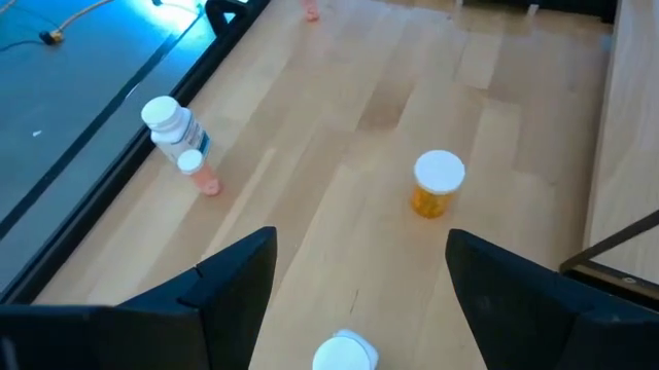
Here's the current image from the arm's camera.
If the small white bottle at pixel column 179, row 135 and the white cap at pixel column 438, row 168 swapped places, which way would the white cap at pixel column 438, row 168 have to move across the image, right or left? Left.
After rotating the photo 90 degrees clockwise, is the white cap at pixel column 438, row 168 higher or lower than the small white bottle at pixel column 179, row 135? Lower.
